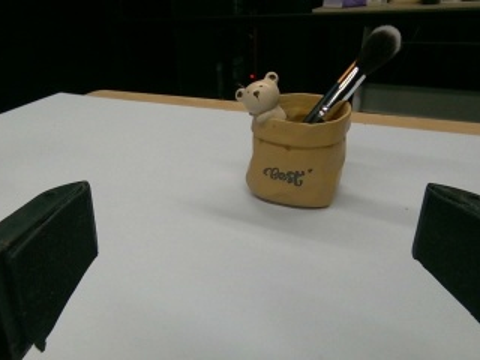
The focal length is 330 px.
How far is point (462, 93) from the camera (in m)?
1.40
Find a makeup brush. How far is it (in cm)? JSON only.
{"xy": [383, 44], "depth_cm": 23.9}
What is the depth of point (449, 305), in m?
0.19
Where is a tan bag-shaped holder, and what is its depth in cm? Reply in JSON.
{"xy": [294, 171], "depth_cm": 25.5}
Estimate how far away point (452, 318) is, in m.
0.18
